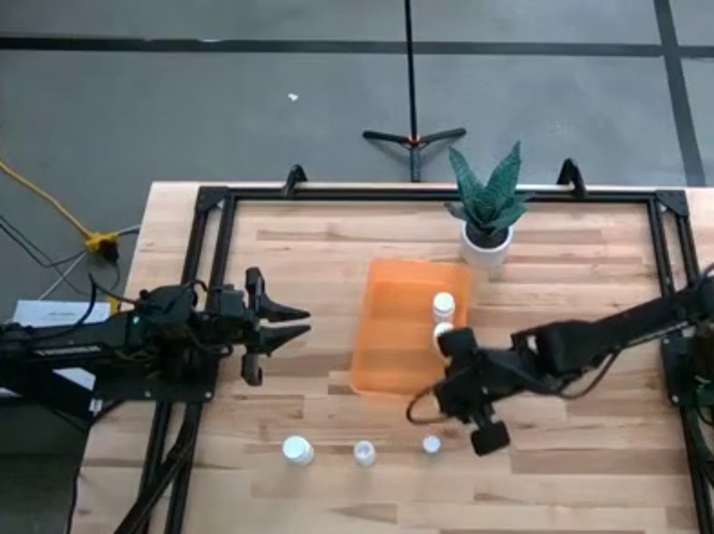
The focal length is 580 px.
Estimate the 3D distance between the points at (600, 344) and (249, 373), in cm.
48.5
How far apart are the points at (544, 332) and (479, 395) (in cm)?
13.5
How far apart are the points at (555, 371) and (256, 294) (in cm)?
47.7
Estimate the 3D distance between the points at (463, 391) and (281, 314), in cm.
31.7
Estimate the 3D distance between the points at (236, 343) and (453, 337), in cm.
32.9
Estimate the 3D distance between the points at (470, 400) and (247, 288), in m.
0.387
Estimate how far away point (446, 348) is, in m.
0.849
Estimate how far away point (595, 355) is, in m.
0.702
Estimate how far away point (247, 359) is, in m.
0.836
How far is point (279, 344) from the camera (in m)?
0.892
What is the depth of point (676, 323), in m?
0.669
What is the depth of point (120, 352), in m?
0.854
